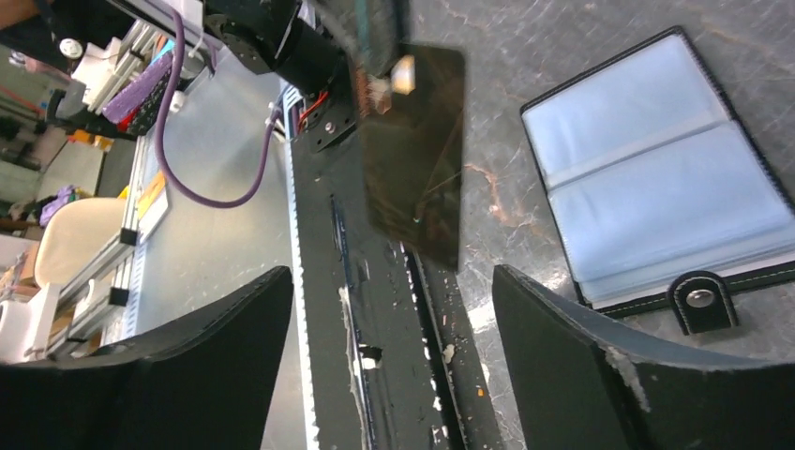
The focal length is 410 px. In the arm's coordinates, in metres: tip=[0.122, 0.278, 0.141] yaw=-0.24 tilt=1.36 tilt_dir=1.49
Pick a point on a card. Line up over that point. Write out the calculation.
Card: pixel (417, 150)
Spot straight below the gripper: (522, 326)
Error right in the picture ≈ 0.019 m, ignoring height (the point only appears left of the landing spot because of the viewpoint)
Error up in the picture ≈ 0.041 m
Picture right, in the arm's axes = (cos(yaw), sin(yaw)) = (cos(-0.24), sin(-0.24)) = (0.971, -0.238)
Picture up, in the arm's axes = (-sin(yaw), cos(yaw)) = (0.238, 0.971)
Move = error right · picture right + error up · picture up = 0.019 · (0.971, -0.238) + 0.041 · (0.238, 0.971) = (0.028, 0.035) m
Target = tip + move = (0.122, 0.278) + (0.028, 0.035) = (0.150, 0.313) m
Distance to move = √(0.028² + 0.035²) = 0.045 m
Lined up before moving (within 0.02 m)? 0.045 ≥ 0.02, so no
